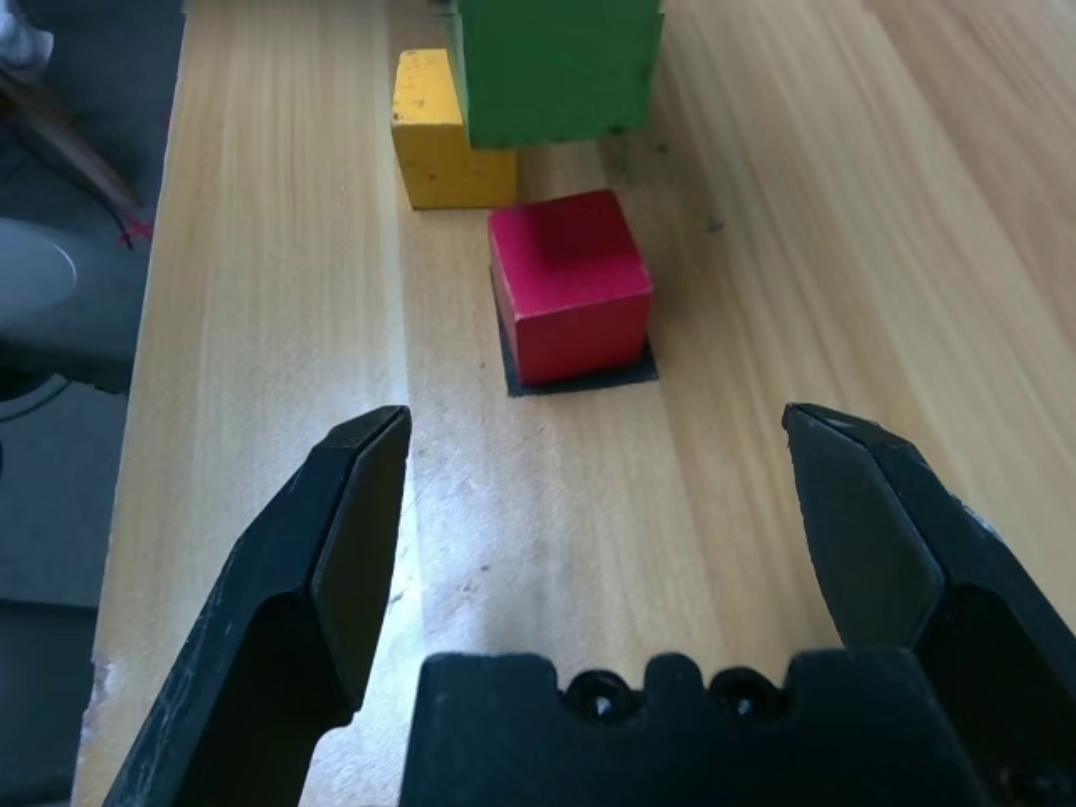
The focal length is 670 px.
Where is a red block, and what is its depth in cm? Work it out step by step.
Location: (574, 286)
Opposite edges: (555, 200), (590, 372)
Span in pixels = sqrt((590 - 555)^2 + (372 - 200)^2) = 176 px
Real span ≈ 5.2 cm
Depth = focal length * real span / span in pixels = 670 * 5.2 / 176 = 19.8 cm
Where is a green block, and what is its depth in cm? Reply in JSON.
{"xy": [550, 71], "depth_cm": 12.7}
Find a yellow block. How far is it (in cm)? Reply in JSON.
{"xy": [446, 172], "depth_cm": 22.9}
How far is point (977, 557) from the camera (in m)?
0.078
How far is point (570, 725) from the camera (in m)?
0.057
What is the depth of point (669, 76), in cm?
27.6
